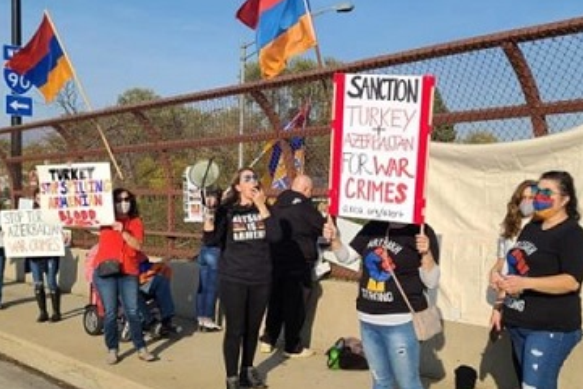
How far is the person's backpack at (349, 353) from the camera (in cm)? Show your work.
Edges: (325, 353), (364, 353)
Physical span ≈ 35.2 cm
Span in the image = 364 − 325 = 39 px
Focal length ≈ 790 px
Depth = focal length × physical span / span in the image = 790 × 35.2 / 39 = 713.0 cm
